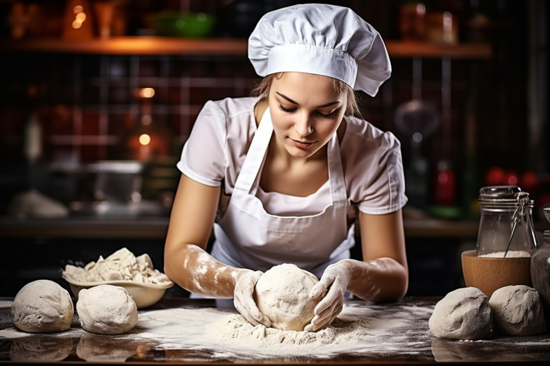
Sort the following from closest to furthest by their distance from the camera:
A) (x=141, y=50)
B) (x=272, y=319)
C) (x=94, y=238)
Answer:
(x=272, y=319), (x=94, y=238), (x=141, y=50)

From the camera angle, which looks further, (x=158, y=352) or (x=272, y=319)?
(x=272, y=319)

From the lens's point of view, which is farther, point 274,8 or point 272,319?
point 274,8

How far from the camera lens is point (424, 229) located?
2.80 metres

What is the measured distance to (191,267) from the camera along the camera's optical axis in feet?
4.74

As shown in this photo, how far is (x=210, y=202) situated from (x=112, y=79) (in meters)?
2.26

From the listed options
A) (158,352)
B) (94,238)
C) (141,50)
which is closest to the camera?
(158,352)

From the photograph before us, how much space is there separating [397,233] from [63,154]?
2509mm

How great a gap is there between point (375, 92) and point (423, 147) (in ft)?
6.76

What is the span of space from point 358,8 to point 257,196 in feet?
7.36

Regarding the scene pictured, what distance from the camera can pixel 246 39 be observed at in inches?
129

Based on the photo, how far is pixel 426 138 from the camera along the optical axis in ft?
11.8

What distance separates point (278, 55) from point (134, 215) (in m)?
2.00

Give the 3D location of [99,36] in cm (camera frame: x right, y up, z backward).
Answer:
(-96, 80, -341)

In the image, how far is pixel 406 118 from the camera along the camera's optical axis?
3590 millimetres

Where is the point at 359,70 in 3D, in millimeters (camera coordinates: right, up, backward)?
(212, 281, -1563)

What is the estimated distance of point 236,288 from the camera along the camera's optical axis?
1.28 m

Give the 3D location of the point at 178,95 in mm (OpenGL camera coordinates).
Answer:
(-555, 507, -3605)

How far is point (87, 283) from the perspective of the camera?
54.7 inches

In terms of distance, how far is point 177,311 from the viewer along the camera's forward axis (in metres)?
1.41

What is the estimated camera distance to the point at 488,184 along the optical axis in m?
3.51

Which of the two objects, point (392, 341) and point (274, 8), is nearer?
point (392, 341)

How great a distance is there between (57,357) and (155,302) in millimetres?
451
